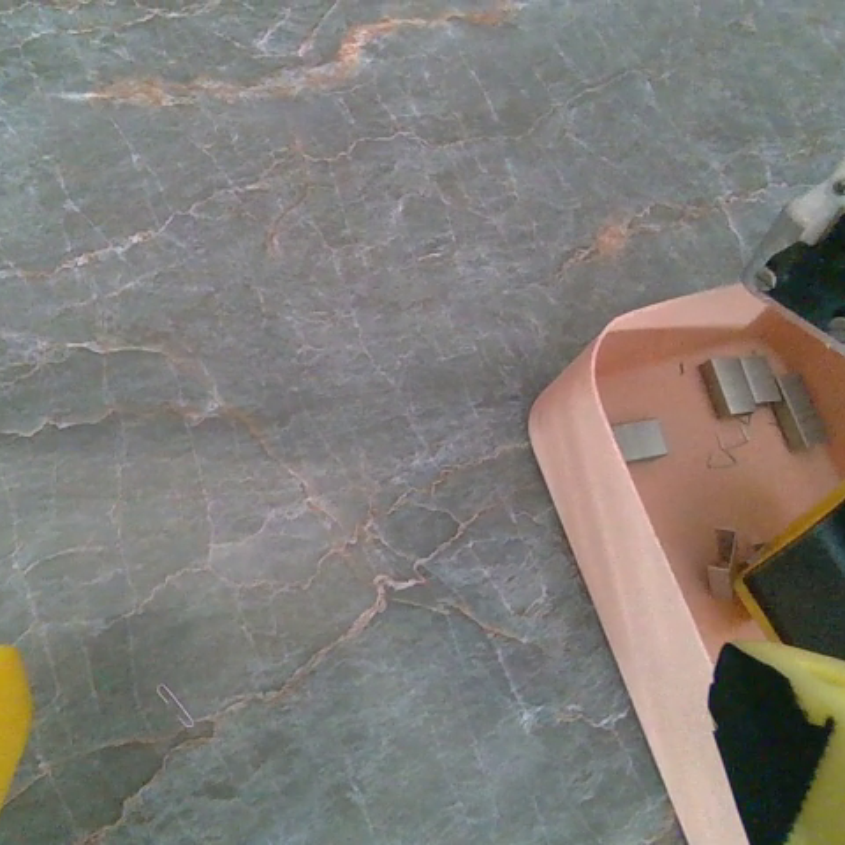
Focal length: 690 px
With the gripper as reference, the salmon-pink shallow rectangular tray seen at column 638, row 520 sits to the right.
The distance from the camera to the salmon-pink shallow rectangular tray seen at column 638, row 520 is 0.165 meters.
